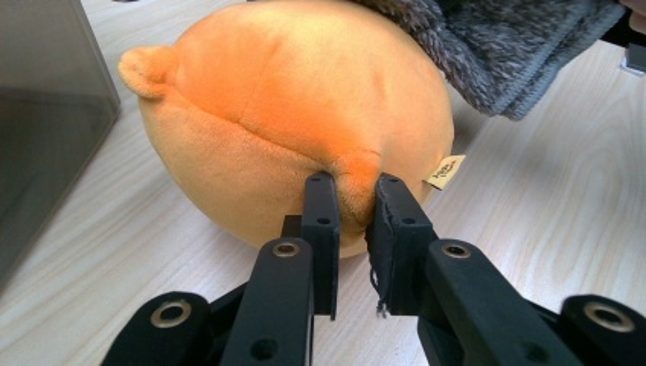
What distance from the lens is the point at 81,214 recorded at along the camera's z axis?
187mm

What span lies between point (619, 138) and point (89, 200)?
0.369 meters

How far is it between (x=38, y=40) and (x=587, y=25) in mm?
254

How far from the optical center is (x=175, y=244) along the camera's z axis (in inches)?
7.07

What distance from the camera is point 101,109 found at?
0.706ft

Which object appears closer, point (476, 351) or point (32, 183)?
point (476, 351)

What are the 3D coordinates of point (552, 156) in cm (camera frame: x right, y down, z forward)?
(16.3, -1.9, 23.4)

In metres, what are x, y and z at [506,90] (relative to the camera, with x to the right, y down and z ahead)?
(0.087, -0.044, 0.156)

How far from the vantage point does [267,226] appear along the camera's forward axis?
120 mm

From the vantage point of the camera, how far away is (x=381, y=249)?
8.5 cm

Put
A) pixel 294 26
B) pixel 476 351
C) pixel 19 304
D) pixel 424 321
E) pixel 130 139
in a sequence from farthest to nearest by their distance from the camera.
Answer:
pixel 130 139
pixel 19 304
pixel 294 26
pixel 424 321
pixel 476 351

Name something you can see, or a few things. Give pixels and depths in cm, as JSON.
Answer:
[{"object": "orange plush", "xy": [290, 130], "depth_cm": 10.9}]

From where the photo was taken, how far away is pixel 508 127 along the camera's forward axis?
25.0 centimetres

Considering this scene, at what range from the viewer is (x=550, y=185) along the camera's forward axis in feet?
0.716

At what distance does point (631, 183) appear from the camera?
222 mm

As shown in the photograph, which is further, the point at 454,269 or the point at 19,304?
the point at 19,304

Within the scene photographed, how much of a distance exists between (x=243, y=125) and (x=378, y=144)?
5.2 cm

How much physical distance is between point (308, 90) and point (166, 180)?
0.130m
